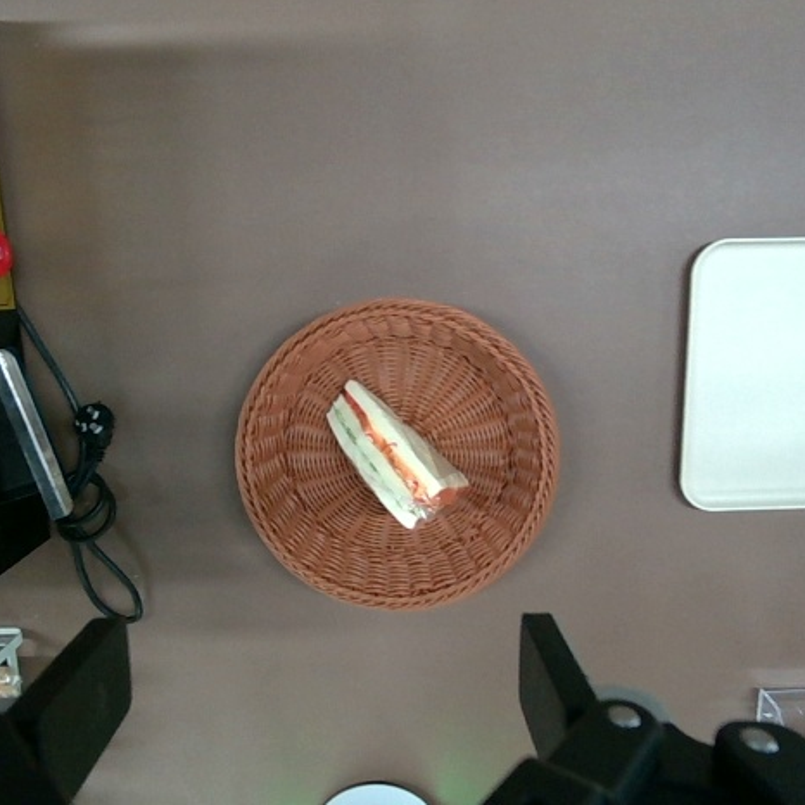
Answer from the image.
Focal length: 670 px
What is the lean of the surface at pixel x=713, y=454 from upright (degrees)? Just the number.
90
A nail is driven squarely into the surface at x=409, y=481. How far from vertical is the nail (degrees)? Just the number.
40
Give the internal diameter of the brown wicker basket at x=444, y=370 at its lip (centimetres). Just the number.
27.8
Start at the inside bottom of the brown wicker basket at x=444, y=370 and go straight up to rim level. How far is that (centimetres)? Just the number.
4.6
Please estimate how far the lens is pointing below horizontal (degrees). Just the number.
79
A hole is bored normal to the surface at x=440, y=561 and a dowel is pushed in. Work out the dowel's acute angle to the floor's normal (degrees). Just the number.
42
